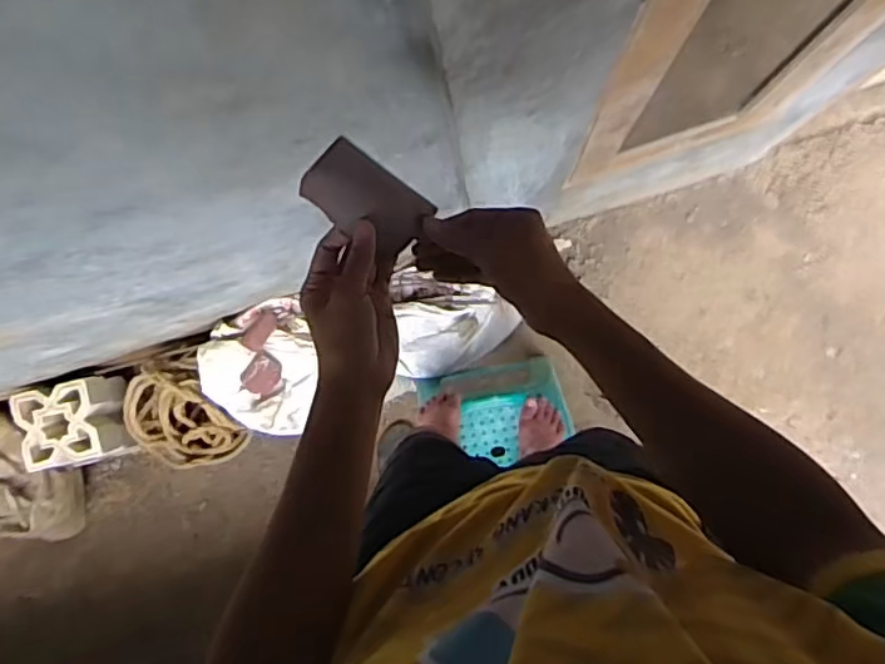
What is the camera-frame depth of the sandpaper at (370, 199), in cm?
55.9
